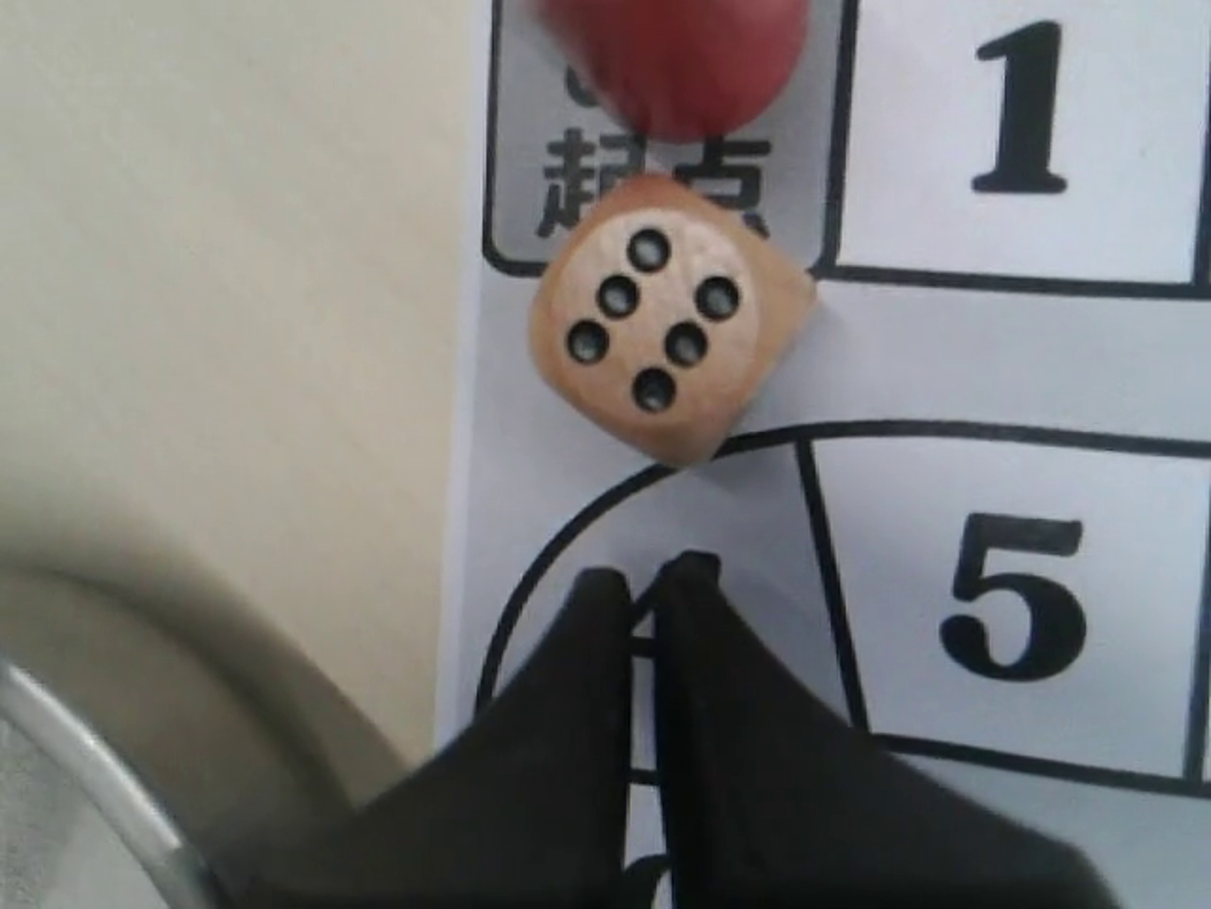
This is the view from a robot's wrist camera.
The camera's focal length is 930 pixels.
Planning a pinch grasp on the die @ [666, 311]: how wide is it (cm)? 2.9 cm
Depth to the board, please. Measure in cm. 13.3 cm
